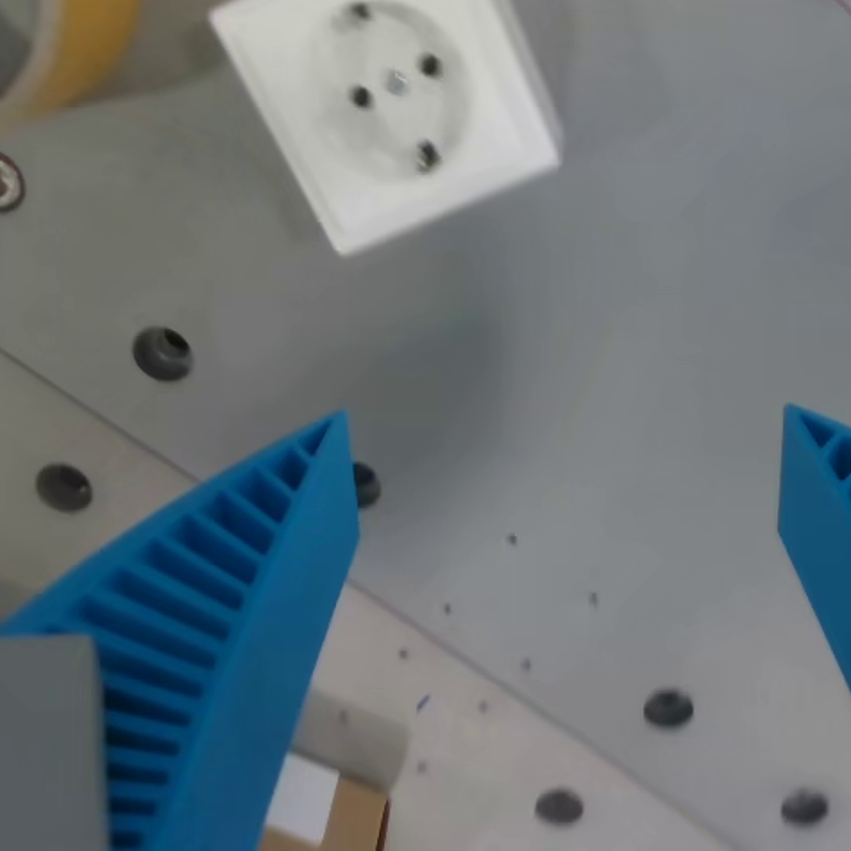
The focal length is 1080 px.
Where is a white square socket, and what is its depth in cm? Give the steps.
Position in the image: (404, 108)
Endpoints: (274, 135), (519, 30)
Apparent size = sqrt((519 - 274)^2 + (135 - 30)^2) = 267 px
Actual size: about 6.2 cm
Distance = focal length * actual size / apparent size = 1080 * 6.2 / 267 = 25.1 cm
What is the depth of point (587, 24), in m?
0.289
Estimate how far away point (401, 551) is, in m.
0.359
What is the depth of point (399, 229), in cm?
26.6
